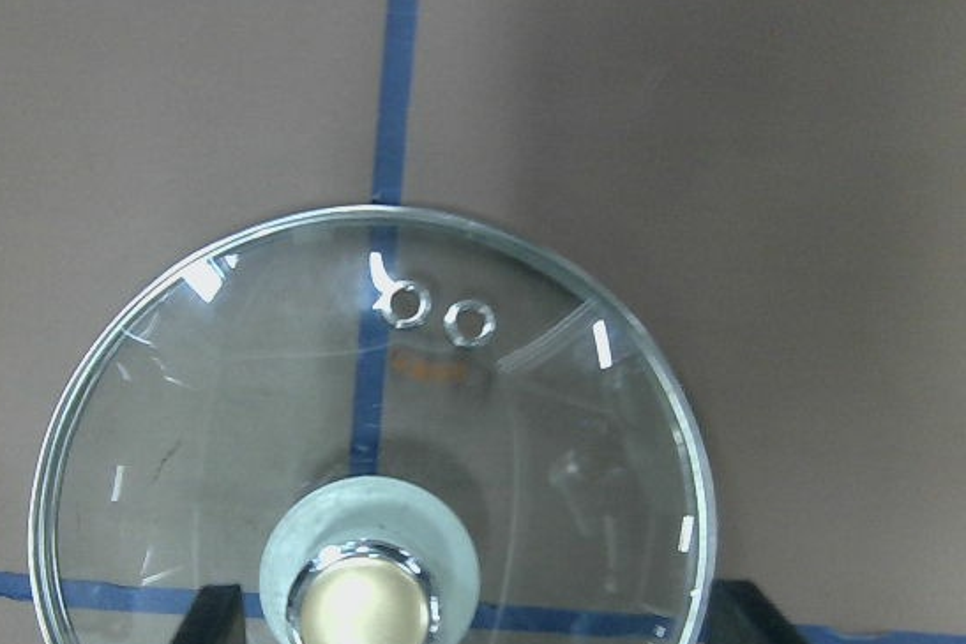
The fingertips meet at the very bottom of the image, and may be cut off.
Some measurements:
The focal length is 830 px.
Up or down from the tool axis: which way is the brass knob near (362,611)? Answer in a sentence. It's down.
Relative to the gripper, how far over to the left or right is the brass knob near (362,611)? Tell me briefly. 2.7 centimetres left.
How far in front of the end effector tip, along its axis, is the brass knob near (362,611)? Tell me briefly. 5.5 centimetres more.
